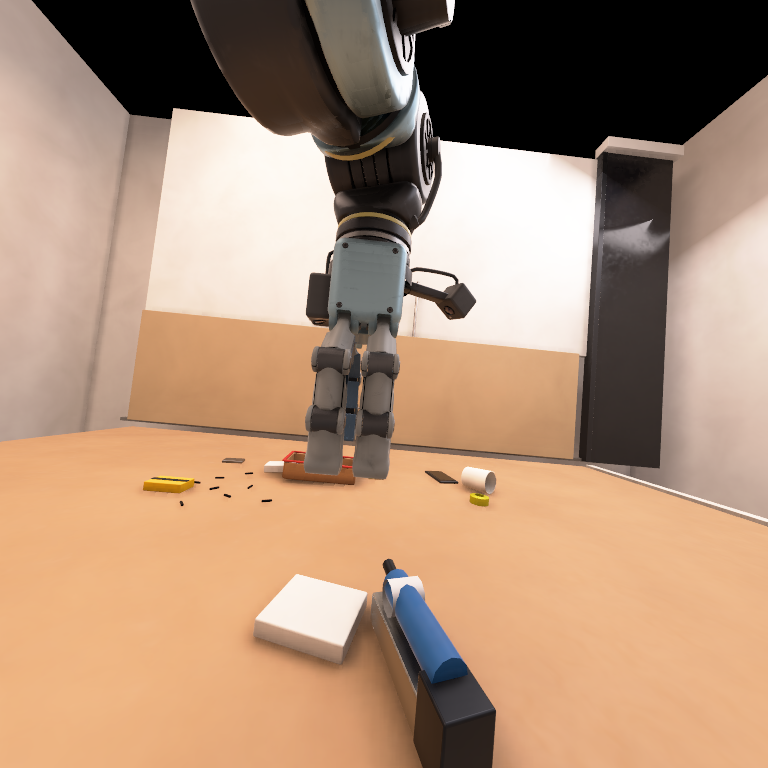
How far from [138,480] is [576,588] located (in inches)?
35.63

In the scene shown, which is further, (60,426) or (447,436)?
(60,426)

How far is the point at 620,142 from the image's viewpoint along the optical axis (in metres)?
1.689

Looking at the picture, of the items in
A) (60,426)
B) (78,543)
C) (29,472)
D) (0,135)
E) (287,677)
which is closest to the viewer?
(287,677)

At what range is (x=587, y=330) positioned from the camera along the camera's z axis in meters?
1.714

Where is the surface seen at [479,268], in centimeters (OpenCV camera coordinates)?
(56.6, -68.4, 171.0)

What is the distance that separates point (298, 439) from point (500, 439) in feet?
4.266

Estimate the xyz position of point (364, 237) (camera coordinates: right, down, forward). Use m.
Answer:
(-0.014, -0.108, 0.213)

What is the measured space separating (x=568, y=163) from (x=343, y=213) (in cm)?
227.1

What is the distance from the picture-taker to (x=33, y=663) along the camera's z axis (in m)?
0.241

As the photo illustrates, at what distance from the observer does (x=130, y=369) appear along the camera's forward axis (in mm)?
1979

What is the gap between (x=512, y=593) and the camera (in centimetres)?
39.3

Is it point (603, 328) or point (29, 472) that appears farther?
point (603, 328)

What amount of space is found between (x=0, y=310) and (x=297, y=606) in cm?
227.2

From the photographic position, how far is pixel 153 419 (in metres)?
1.551

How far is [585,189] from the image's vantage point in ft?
5.765

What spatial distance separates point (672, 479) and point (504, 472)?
1.446 metres

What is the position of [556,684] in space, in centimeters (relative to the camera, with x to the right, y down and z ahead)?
(15.9, 27.7, 26.6)

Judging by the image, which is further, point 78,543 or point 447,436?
point 447,436

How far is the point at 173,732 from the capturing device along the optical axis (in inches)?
7.99

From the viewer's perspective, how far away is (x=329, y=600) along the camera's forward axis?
32.2 cm

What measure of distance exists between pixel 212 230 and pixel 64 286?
994 millimetres

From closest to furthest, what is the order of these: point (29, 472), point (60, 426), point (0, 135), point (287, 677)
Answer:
point (287, 677), point (29, 472), point (0, 135), point (60, 426)
